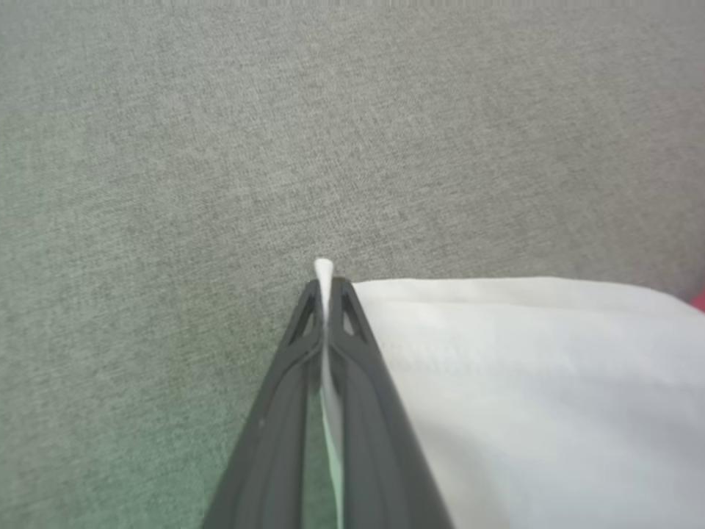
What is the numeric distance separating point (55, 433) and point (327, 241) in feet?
0.303

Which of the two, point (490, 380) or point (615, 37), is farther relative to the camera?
point (615, 37)

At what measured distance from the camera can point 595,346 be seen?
11.1cm

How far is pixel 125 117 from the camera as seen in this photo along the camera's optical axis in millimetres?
121

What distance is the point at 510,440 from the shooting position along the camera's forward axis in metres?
0.100

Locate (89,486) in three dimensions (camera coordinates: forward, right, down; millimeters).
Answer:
(81, -67, 57)

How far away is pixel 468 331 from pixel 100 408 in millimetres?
106

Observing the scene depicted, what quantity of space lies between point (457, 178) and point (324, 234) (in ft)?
0.169

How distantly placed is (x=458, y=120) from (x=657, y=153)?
0.083 m

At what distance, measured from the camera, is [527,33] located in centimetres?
16.6

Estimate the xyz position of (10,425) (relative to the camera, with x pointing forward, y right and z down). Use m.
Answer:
(0.082, -0.091, 0.043)

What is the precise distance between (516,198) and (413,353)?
67 mm

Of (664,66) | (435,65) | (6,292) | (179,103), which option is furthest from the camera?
(664,66)

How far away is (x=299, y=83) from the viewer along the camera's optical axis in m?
0.136

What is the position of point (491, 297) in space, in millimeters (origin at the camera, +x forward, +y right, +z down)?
(114, 43, 10)

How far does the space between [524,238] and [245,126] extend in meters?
0.104

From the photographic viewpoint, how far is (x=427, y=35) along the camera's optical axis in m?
0.156

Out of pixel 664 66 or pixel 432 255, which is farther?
pixel 664 66

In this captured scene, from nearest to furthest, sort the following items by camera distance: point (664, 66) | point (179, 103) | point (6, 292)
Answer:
1. point (6, 292)
2. point (179, 103)
3. point (664, 66)

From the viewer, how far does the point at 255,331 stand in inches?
3.93

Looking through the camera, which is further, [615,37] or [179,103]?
[615,37]

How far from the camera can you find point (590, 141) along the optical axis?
5.70 inches

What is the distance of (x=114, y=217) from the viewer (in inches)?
4.18
